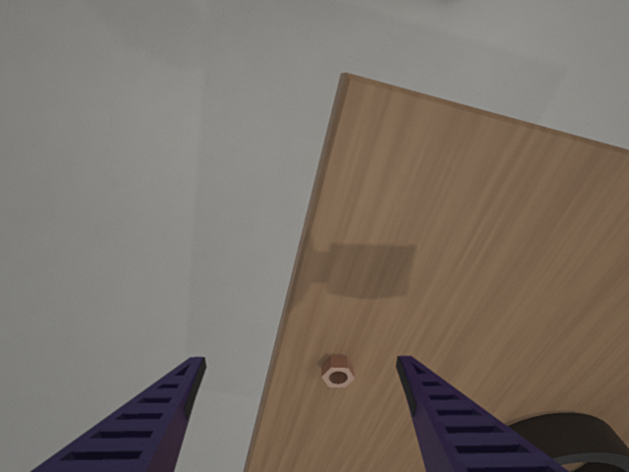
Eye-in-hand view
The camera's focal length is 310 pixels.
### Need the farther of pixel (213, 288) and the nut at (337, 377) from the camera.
pixel (213, 288)

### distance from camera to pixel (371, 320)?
16.3 cm

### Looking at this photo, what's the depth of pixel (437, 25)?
82.0 cm

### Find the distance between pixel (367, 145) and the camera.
12.2 cm

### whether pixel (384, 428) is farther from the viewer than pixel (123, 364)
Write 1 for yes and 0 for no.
0

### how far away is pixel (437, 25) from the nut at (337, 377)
96.2 cm

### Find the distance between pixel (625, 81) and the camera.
88.2 cm

